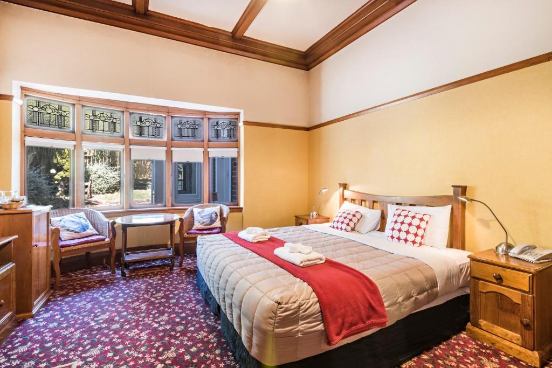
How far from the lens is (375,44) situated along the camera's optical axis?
12.6ft

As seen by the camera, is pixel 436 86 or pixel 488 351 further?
pixel 436 86

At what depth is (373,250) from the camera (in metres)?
2.71

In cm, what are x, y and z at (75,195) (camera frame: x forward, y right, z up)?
(415, -314, -18)

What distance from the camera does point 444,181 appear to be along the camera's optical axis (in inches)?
119

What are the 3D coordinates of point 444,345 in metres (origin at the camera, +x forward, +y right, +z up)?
(2.20, 1.40, -1.34)

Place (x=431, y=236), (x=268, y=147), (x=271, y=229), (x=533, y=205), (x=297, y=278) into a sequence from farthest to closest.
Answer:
(x=268, y=147) > (x=271, y=229) > (x=431, y=236) > (x=533, y=205) > (x=297, y=278)

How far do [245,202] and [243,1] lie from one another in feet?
10.1

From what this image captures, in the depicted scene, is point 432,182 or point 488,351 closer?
point 488,351

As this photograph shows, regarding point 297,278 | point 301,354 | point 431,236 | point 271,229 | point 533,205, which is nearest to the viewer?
point 301,354

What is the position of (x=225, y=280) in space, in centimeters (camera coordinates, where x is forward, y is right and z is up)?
(210, -40, -77)

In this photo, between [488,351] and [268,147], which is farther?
[268,147]

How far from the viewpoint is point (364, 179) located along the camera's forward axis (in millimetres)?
4066

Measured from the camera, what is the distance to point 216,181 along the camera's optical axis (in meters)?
5.20

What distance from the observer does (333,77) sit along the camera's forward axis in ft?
15.3

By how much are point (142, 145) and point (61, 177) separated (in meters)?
1.25

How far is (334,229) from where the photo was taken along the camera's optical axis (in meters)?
3.72

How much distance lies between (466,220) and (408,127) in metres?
1.29

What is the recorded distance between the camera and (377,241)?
3012 millimetres

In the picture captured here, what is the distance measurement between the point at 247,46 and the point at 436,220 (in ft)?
13.0

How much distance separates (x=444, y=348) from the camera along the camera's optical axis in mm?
2152

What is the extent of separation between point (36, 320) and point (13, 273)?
52 centimetres

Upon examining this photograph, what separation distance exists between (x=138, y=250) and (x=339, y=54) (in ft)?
15.4
